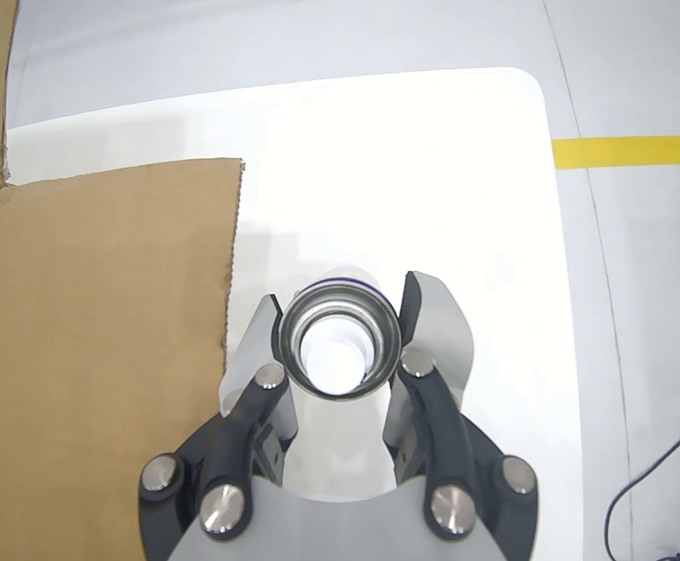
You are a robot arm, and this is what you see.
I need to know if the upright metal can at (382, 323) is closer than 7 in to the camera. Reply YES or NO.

YES

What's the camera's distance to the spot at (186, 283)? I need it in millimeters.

285

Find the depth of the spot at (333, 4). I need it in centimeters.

101.5

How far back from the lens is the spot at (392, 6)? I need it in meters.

0.995

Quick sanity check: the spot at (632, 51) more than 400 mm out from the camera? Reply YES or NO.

YES

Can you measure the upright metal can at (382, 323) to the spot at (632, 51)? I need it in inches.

57.0

